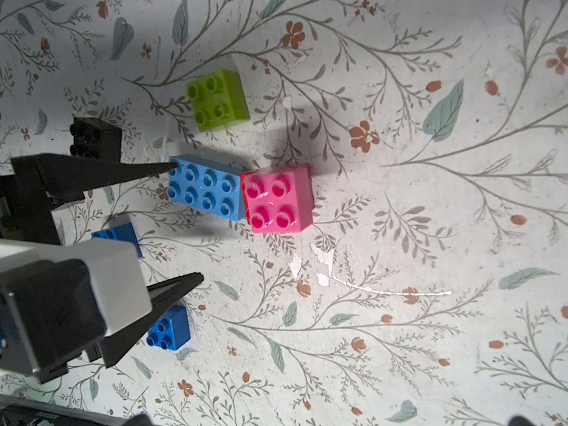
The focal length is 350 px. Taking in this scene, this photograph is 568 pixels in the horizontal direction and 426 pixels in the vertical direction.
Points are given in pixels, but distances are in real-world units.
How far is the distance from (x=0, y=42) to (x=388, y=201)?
0.384m

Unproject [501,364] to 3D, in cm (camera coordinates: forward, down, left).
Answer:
(21.0, 9.3, -14.3)

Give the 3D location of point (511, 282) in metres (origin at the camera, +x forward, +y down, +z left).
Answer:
(0.198, 0.039, -0.140)

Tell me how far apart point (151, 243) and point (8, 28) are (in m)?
0.221

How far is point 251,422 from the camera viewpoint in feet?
1.087

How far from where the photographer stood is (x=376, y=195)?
0.229m

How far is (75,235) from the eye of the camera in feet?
1.278

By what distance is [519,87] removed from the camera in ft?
0.585

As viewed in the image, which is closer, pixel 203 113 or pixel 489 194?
pixel 489 194

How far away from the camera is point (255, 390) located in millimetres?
320

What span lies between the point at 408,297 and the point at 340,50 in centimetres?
15.7

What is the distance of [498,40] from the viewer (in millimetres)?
180

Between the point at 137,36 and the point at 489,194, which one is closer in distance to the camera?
the point at 489,194

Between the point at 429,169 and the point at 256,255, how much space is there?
147 mm

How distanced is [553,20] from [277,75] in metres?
0.161

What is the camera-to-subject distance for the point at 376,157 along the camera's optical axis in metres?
0.224

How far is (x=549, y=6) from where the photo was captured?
0.166m

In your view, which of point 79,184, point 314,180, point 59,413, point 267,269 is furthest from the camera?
point 59,413

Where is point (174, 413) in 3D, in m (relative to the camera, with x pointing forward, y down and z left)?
(0.382, 0.197, 0.113)

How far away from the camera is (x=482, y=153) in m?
0.193

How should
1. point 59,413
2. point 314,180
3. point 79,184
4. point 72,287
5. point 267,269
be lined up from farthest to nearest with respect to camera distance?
point 59,413 > point 267,269 > point 314,180 > point 79,184 > point 72,287

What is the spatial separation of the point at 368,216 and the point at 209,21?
0.169 meters

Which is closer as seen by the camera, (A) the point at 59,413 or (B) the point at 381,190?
(B) the point at 381,190
